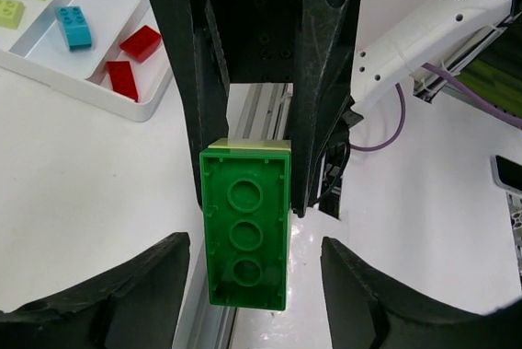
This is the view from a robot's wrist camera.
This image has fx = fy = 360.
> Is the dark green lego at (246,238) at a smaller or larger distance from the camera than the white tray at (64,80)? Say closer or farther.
closer
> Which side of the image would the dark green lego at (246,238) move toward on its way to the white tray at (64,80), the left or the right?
left
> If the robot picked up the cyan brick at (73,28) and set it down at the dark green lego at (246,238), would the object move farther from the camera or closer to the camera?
closer
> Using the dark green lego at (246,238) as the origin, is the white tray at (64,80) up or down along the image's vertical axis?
up
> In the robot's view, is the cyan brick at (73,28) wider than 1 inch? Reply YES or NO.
YES
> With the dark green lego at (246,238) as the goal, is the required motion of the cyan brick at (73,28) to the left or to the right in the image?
right
